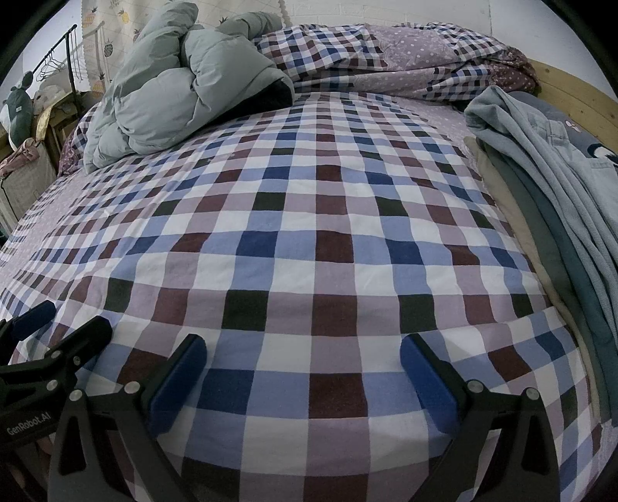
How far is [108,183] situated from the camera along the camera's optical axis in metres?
0.289

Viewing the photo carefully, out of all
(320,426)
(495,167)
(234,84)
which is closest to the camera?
(320,426)

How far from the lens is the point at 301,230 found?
0.529 feet

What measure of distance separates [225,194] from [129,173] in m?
0.265

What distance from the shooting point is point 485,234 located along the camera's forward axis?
6.47 inches

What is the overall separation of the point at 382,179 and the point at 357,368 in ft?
0.581

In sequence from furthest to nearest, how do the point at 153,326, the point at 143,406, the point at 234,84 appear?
1. the point at 234,84
2. the point at 153,326
3. the point at 143,406

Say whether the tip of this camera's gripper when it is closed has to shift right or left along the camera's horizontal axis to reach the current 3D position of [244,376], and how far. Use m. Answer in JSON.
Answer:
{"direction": "left", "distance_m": 0.028}

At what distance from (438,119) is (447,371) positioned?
537 mm

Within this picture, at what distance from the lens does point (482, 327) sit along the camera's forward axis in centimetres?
10.8

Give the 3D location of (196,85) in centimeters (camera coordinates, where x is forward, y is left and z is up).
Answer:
(27.5, 17.9, 29.9)

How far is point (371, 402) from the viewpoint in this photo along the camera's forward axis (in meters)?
0.086

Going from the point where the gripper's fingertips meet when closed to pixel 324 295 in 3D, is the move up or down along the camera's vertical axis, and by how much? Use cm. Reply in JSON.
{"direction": "up", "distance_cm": 2.1}

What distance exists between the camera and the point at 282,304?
124 mm

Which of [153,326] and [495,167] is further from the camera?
[495,167]

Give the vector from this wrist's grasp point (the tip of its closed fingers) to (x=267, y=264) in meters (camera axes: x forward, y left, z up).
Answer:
(0.013, 0.024, 0.038)

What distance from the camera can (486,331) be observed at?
10.6 centimetres

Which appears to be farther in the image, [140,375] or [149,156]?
[149,156]

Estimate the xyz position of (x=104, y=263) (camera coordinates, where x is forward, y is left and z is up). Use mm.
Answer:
(147, 168, 4)

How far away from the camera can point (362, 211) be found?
17.7 cm

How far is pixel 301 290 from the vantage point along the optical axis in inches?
5.13

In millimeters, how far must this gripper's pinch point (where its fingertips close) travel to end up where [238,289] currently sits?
45

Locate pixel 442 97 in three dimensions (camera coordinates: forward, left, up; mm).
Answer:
(503, -427, 528)

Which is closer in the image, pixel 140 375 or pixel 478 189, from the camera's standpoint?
pixel 140 375

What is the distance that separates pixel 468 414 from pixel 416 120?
1.481 feet

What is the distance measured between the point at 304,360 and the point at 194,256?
99 millimetres

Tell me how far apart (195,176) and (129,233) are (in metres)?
0.098
